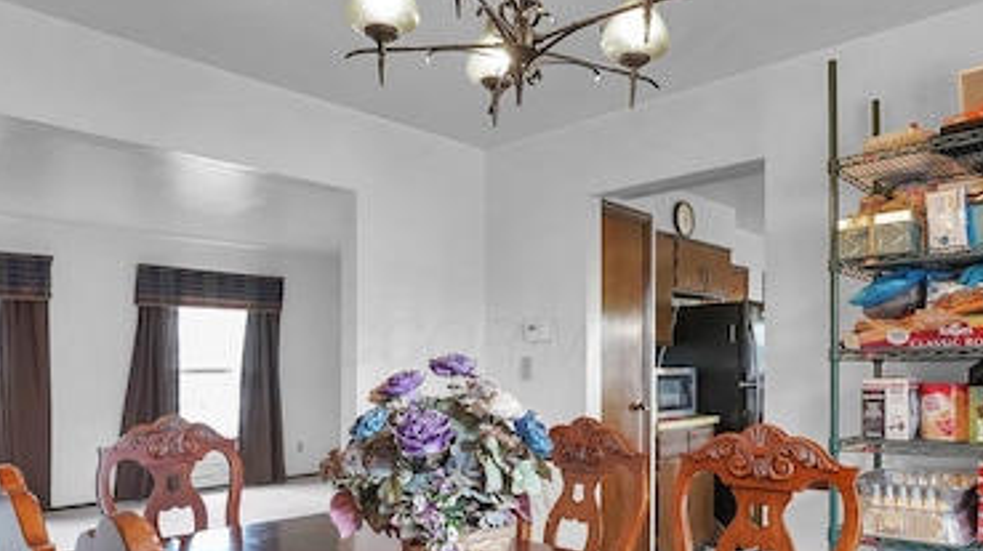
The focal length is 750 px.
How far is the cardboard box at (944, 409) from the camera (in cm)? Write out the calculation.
Edges: (944, 382), (944, 442)
Real size ≈ 18.0 cm
Apparent size = 442 - 382 = 60 px
Depth = focal length * real size / apparent size = 750 * 18.0 / 60 = 225.0 cm
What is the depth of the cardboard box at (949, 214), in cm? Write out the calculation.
Edges: (944, 184), (948, 251)
Real size ≈ 20.0 cm
Apparent size = sqrt((948 - 944)^2 + (251 - 184)^2) = 67 px
Depth = focal length * real size / apparent size = 750 * 20.0 / 67 = 223.9 cm
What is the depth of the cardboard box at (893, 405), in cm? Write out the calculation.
Edges: (889, 377), (889, 441)
Real size ≈ 19.7 cm
Apparent size = 441 - 377 = 64 px
Depth = focal length * real size / apparent size = 750 * 19.7 / 64 = 230.9 cm
